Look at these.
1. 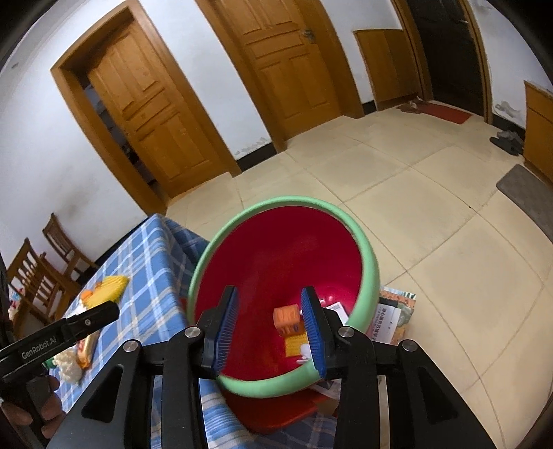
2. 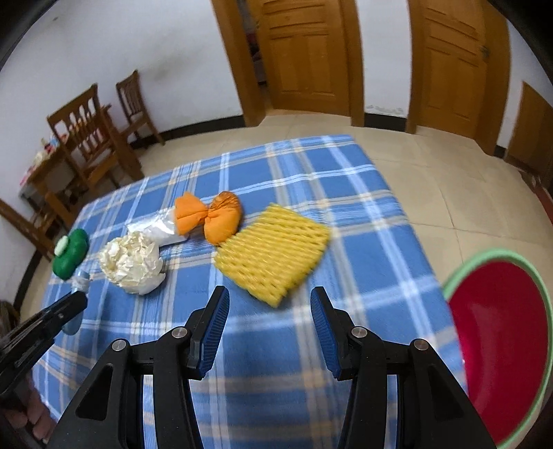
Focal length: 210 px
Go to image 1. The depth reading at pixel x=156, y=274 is 0.28 metres.
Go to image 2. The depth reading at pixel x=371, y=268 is 0.15 metres.
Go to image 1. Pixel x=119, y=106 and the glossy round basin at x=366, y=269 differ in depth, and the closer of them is the glossy round basin at x=366, y=269.
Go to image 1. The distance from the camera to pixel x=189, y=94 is 1.29 metres.
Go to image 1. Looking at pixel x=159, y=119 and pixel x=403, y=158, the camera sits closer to pixel x=403, y=158.
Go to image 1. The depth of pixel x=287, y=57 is 1.43 metres.
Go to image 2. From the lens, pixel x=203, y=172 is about 0.29 metres away.
